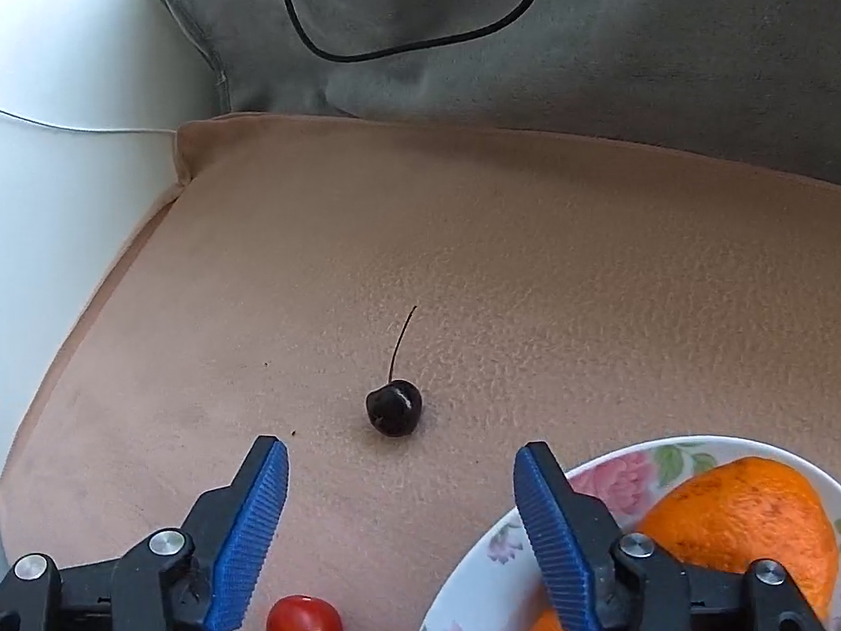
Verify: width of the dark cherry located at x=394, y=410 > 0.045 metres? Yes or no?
No
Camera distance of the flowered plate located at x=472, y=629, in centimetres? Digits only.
14.3
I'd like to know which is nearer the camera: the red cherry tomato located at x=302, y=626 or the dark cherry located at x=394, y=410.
red cherry tomato
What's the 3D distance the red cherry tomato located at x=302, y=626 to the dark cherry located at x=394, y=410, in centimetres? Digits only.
10.0
